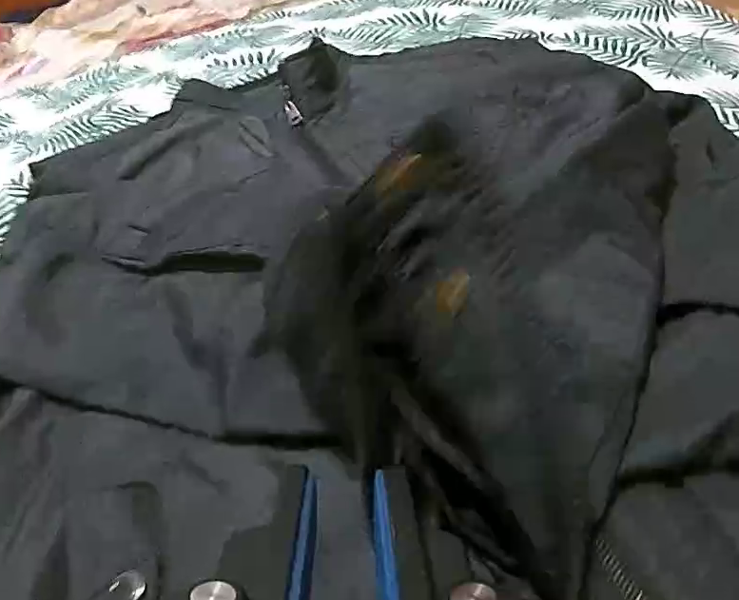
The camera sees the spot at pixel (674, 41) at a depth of 53 cm.
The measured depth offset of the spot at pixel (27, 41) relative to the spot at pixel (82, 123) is 50 cm.
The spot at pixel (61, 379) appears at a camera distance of 25 cm.
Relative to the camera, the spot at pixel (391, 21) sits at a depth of 66 cm.
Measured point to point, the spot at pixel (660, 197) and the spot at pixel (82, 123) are 55 cm apart.
